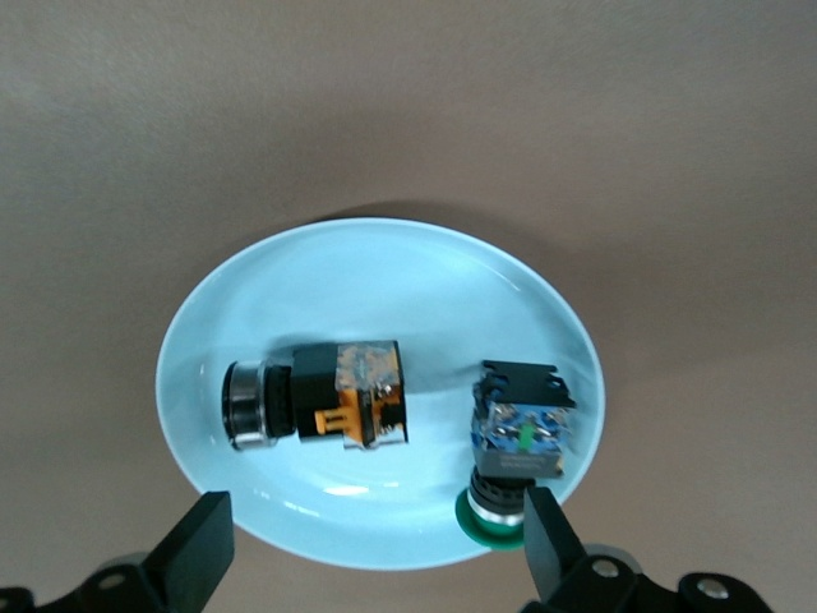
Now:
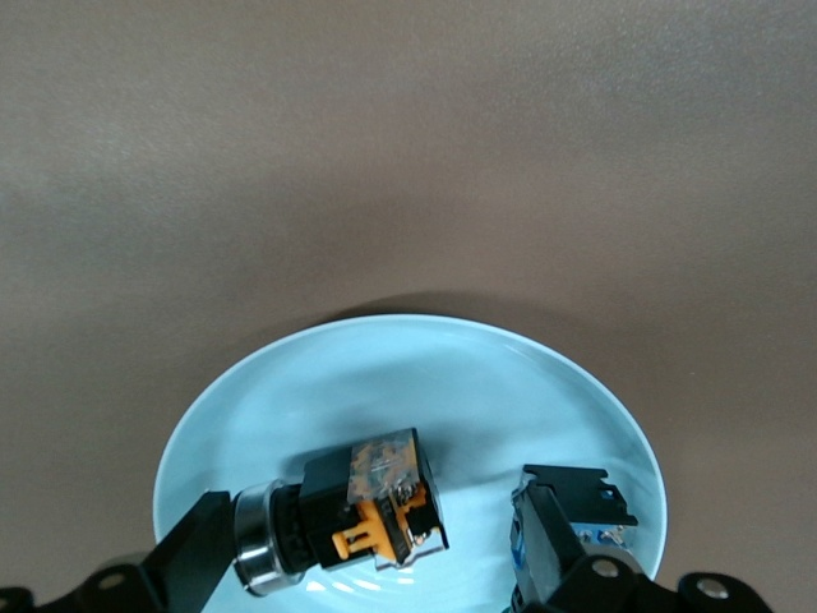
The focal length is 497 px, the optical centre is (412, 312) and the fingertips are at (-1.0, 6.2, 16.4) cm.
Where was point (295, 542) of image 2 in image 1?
[281, 416]
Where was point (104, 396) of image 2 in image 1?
[104, 296]
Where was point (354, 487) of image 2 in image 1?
[341, 378]
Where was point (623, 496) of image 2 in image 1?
[568, 386]
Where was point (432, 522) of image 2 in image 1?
[398, 419]
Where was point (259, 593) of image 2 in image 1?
[241, 448]
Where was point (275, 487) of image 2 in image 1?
[267, 365]
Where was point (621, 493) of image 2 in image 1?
[566, 384]
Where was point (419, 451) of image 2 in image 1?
[400, 359]
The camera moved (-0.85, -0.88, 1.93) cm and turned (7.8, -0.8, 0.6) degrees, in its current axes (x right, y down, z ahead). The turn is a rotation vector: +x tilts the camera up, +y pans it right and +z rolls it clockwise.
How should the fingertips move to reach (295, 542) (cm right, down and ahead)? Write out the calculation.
Same point in image 1: (281, 416)
Lens distortion: small
Without the rotation = (281, 416) rotated by (-7.8, 0.8, -0.6) degrees = (285, 490)
Parallax in y = 490 − 542 = -52 px
Pixels from centre = 490 − 312 = 178 px
Depth = (focal length × move down − pixels from centre × move ahead) / parallax = (497 × (-0.88) − 178 × 1.93) / (-52) = (-437.36 − 343.54) / (-52) = -780.9 / (-52) = 15.0 cm
Right of the camera = (x − centre x) × depth / focal length = (295 − 412) × 15.0 / 497 = -3.5 cm
Down from the camera = (y − centre y) × depth / focal length = (542 − 312) × 15.0 / 497 = 6.9 cm
From the fingertips = (right, down, depth) − fingertips = (-3.5, 6.9, 15.0) − (-1.0, 6.2, 16.4) = (-2.5, 0.7, -1.4) cm
Would the fingertips close on that exact spot? maybe
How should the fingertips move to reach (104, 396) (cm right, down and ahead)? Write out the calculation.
Same point in image 1: (104, 296)
Lens distortion: small
Without the rotation = (104, 296) rotated by (-7.8, 0.8, -0.6) degrees = (112, 367)
Parallax in y = 367 − 396 = -29 px
Pixels from centre = 367 − 312 = 55 px
Depth = (focal length × move down − pixels from centre × move ahead) / parallax = (497 × (-0.88) − 55 × 1.93) / (-29) = (-437.36 − 106.15) / (-29) = -543.51 / (-29) = 18.7 cm
Right of the camera ≈ -11.8 cm
Down from the camera ≈ 3.2 cm
From the fingertips = (right, down, depth) − fingertips = (-11.8, 3.2, 18.7) − (-1.0, 6.2, 16.4) = (-10.8, -3.0, 2.3) cm
Would the fingertips close on that exact spot? no
